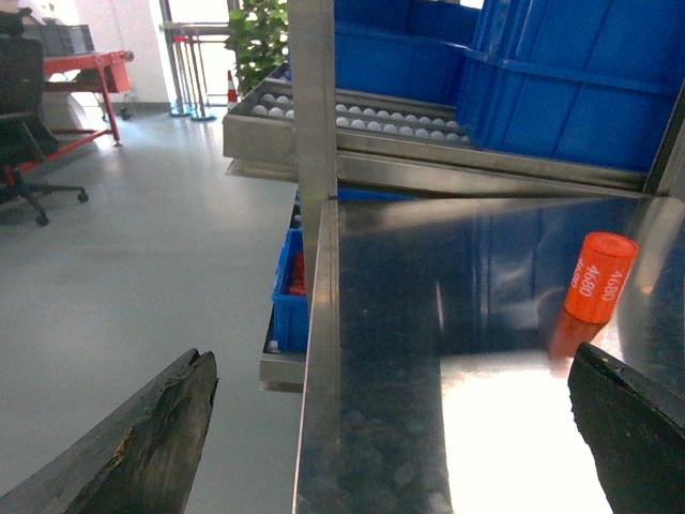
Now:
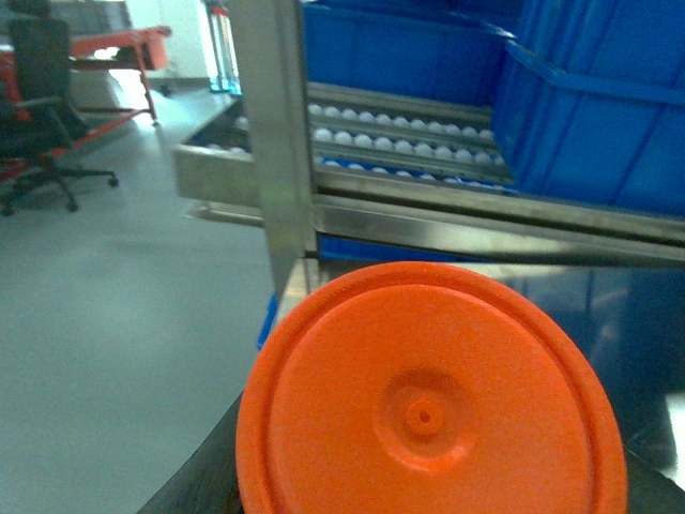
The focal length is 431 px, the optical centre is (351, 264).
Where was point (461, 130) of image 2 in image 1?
[432, 120]
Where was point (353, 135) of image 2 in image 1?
[350, 119]
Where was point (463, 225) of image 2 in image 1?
[448, 170]
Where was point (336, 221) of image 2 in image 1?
[354, 169]
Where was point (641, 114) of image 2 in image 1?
[566, 90]
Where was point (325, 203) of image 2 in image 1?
[346, 155]
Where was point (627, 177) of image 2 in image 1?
[561, 138]
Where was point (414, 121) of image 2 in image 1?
[394, 114]
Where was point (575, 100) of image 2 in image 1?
[521, 80]
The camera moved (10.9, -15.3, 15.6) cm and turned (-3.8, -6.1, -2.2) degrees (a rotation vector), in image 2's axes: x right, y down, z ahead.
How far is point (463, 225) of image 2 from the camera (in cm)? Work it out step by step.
Match in image 1: (448, 170)
Lens distortion: small
Corrected for the turn = (448, 170) rotated by (3.8, 6.1, 2.2) degrees = (504, 141)
Shift in y = 141 - 225 = -84 px
Pixels from centre = 141 - 264 = -123 px
Depth = (focal length * move down - pixels from centre * move ahead) / shift = (431 * (-15.3) - (-123) * 15.6) / (-84) = (-6594.3 - (-1918.8)) / (-84) = -4675.5 / (-84) = 55.7 cm
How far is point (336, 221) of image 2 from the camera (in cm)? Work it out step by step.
Match in image 1: (354, 169)
Lens distortion: small
Corrected for the turn = (354, 169) rotated by (3.8, 6.1, 2.2) degrees = (405, 139)
Shift in y = 139 - 221 = -82 px
Pixels from centre = 139 - 264 = -125 px
Depth = (focal length * move down - pixels from centre * move ahead) / shift = (431 * (-15.3) - (-125) * 15.6) / (-82) = (-6594.3 - (-1950)) / (-82) = -4644.3 / (-82) = 56.6 cm
